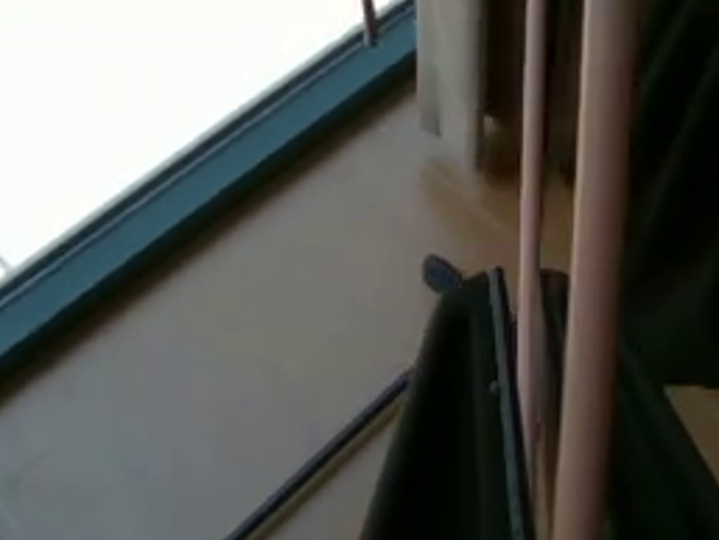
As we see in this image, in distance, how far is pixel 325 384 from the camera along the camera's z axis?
1362 mm

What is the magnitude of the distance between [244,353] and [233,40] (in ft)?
1.697

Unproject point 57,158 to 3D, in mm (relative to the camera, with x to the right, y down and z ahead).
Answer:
(-456, -167, 1460)

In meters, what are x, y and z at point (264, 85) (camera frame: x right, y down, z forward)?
(-0.160, -0.316, 1.631)

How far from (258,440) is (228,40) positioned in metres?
0.652

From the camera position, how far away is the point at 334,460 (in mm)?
1294

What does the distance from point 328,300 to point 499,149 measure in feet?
1.257

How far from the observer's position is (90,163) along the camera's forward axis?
4.950 ft

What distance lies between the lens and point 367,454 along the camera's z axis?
1.283 meters

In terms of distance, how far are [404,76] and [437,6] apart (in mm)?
355

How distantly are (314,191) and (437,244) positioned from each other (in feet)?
0.781

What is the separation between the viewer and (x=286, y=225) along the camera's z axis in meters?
1.534

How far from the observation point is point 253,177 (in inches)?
61.37

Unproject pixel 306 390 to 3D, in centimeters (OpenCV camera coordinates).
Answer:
(-7.7, 18.1, 136.1)

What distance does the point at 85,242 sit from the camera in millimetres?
1513

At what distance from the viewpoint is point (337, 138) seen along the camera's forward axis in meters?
1.621

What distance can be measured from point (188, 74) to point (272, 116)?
160 millimetres

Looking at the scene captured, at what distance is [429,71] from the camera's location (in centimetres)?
144.3
